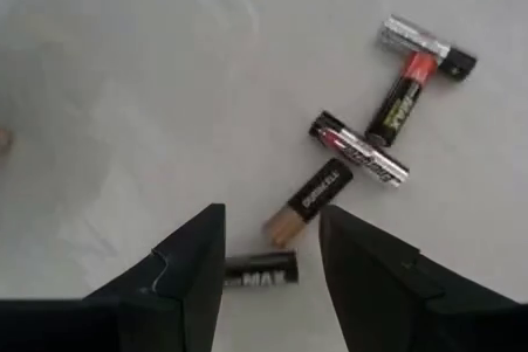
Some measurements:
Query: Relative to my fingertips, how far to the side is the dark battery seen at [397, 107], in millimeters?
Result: Maybe 66 millimeters right.
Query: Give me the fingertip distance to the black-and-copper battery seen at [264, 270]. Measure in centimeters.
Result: Close to 6.5 centimeters.
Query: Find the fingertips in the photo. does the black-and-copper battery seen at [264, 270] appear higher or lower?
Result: In the photo, the black-and-copper battery seen at [264, 270] appears lower than the fingertips.
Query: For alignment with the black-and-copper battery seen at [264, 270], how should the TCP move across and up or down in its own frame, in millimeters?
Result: The gripper should go 2 millimeters right and 51 millimeters down.
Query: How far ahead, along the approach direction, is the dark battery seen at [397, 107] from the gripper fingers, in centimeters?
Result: Roughly 8.1 centimeters.
